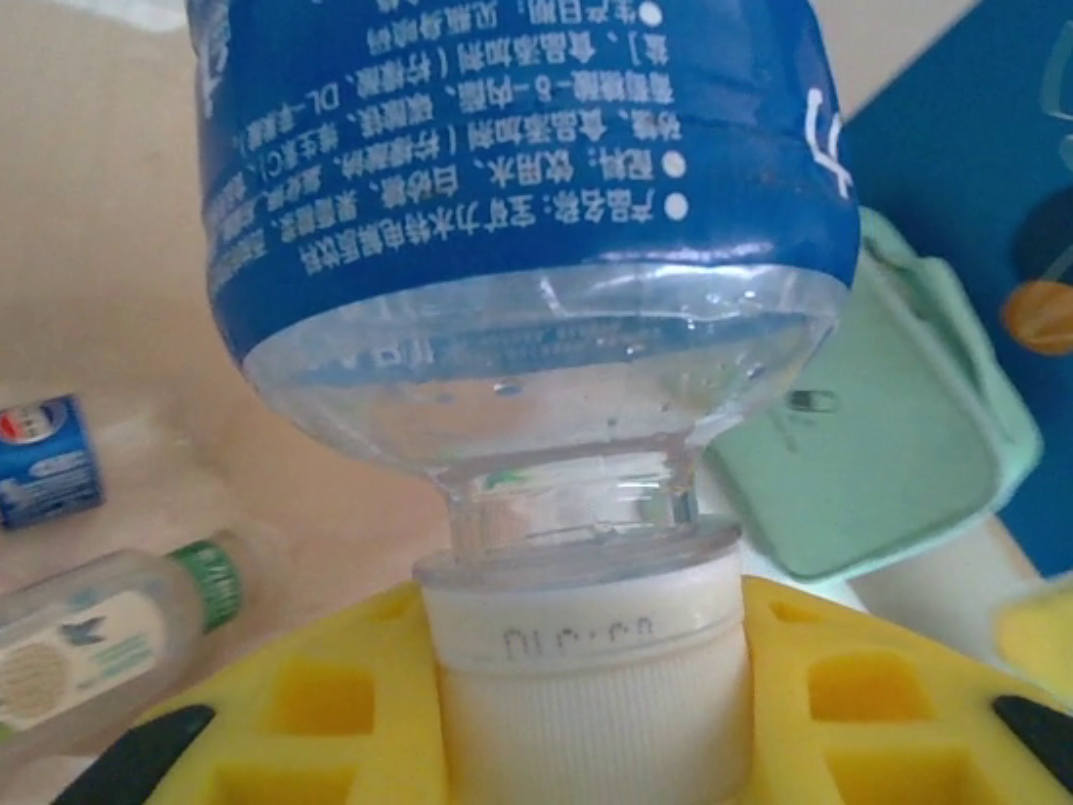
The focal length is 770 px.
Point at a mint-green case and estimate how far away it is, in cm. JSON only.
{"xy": [903, 434], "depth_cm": 54.9}
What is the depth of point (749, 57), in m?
0.074
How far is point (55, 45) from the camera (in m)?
0.269
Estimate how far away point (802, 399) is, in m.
0.597
